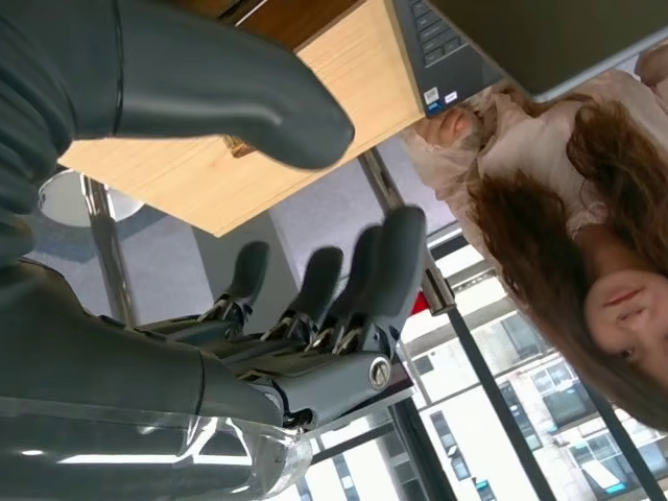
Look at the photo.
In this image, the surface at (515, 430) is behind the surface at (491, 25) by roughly two thousand six hundred three millimetres.
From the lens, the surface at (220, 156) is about four hundred ninety-nine millimetres away.
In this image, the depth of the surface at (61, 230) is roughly one thousand six hundred thirteen millimetres.
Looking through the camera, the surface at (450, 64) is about four hundred eighty-eight millimetres away.
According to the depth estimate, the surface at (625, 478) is two thousand four hundred ninety-two millimetres from the camera.
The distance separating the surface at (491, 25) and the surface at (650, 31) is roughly seventy-two millimetres.
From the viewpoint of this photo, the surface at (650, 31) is one hundred seventy-five millimetres away.
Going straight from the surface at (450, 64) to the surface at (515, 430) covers two thousand eight hundred ninety-two millimetres.
